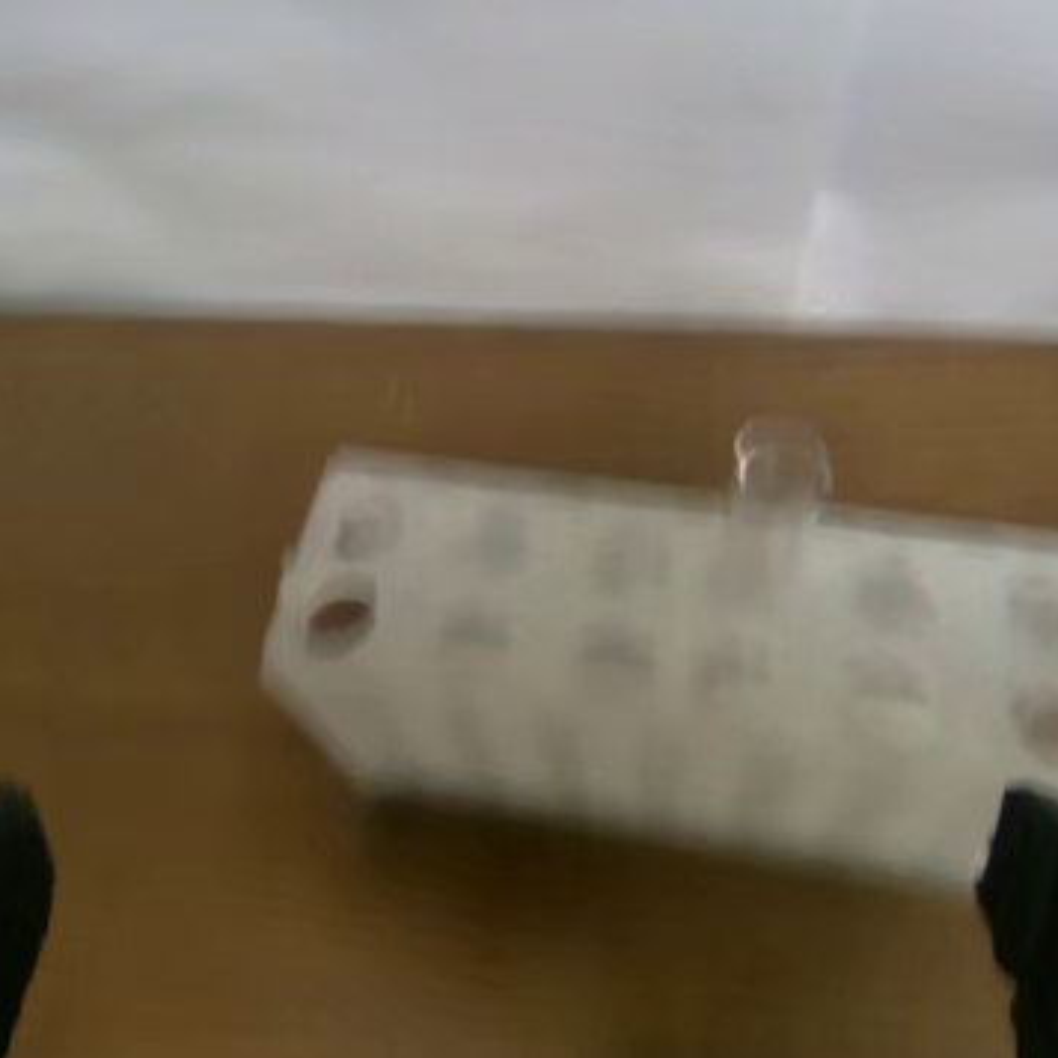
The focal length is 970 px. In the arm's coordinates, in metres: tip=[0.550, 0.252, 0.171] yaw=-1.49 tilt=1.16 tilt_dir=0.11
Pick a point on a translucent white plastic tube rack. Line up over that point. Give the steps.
Translucent white plastic tube rack: pixel (711, 699)
Going straight down, the gripper lands at: (602, 1029)
Gap right in the picture ≈ 0.028 m
Gap up in the picture ≈ 0.055 m
Picture right, in the arm's axes = (cos(yaw), sin(yaw)) = (cos(-1.49), sin(-1.49)) = (0.081, -0.997)
Picture up, in the arm's axes = (-sin(yaw), cos(yaw)) = (0.997, 0.081)
Move = gap right × picture right + gap up × picture up = 0.028 × (0.081, -0.997) + 0.055 × (0.997, 0.081) = (0.057, -0.023) m
Goal = tip + move = (0.550, 0.252) + (0.057, -0.023) = (0.607, 0.229) m
Distance to move = √(0.057² + (-0.023)²) = 0.061 m
Lined up to begin with (within 0.02 m)? 0.061 ≥ 0.02, so no
